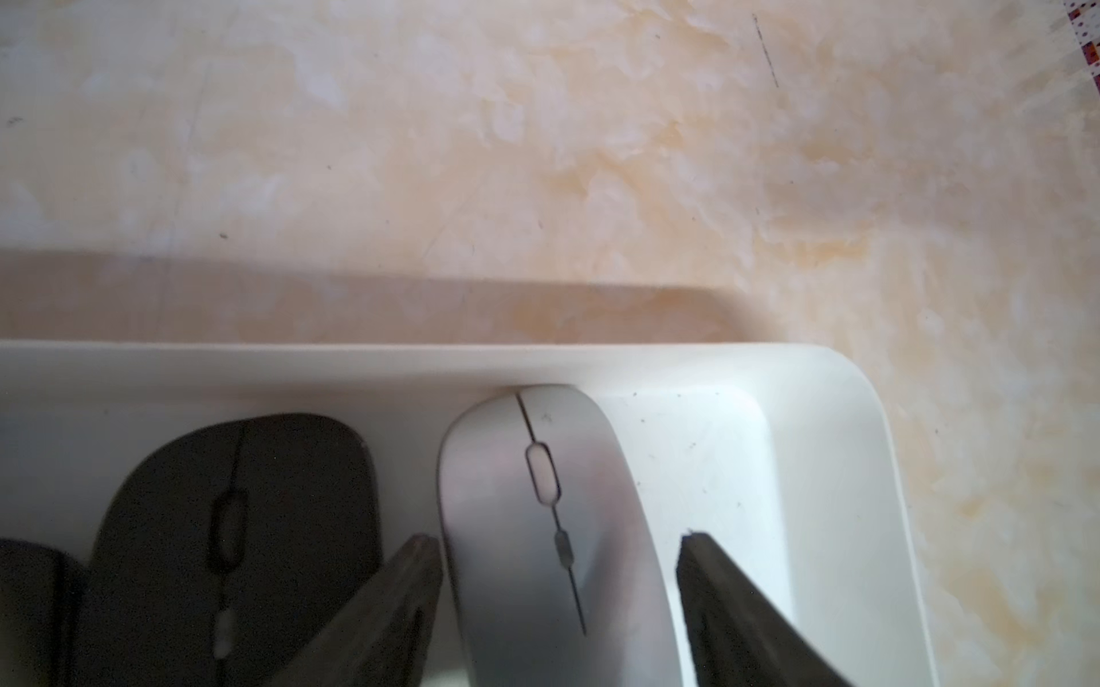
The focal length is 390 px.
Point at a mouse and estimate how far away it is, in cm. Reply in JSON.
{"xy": [563, 609], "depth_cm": 10.1}
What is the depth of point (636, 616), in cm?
10.7
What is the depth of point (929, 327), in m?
0.201
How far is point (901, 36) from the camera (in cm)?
24.7
